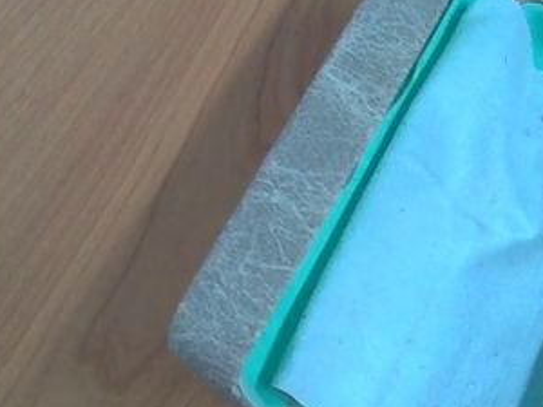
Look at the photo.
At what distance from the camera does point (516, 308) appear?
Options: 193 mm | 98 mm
193 mm
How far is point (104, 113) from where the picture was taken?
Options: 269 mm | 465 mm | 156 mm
269 mm
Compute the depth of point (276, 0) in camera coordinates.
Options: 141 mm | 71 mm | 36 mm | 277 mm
277 mm
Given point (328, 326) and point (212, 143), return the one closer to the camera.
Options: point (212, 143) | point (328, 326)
point (328, 326)
